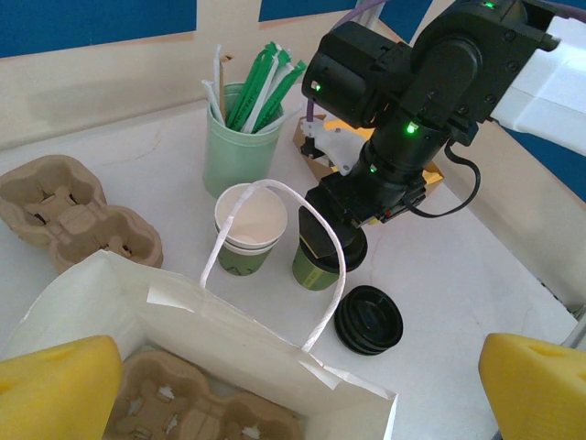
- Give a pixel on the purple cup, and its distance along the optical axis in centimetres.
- This photo doesn't show any purple cup.
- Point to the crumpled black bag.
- I'd need a view that shows the crumpled black bag, and this one doesn't.
- Locate a lidded cup with one point.
- (322,264)
- How far is the white paper bag at (229,335) from me, looking through this camera? A rough figure will do.
- About 28 cm.
